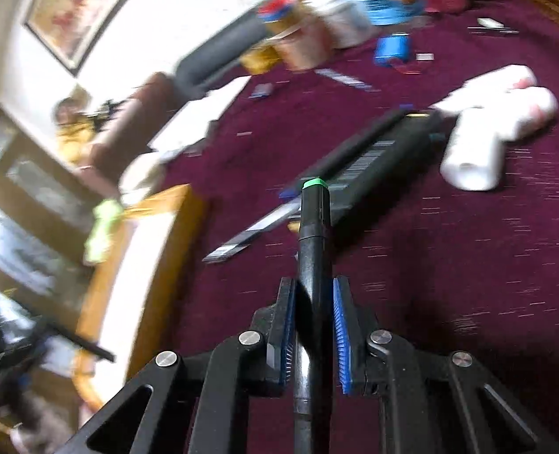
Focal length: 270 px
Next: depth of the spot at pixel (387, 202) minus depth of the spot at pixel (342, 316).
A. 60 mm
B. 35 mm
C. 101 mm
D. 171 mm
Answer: C
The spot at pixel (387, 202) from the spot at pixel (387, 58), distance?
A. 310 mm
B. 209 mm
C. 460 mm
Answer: B
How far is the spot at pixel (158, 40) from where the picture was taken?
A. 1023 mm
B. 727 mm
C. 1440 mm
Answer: C
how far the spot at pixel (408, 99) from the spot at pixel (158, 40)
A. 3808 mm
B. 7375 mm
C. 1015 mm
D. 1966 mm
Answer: D
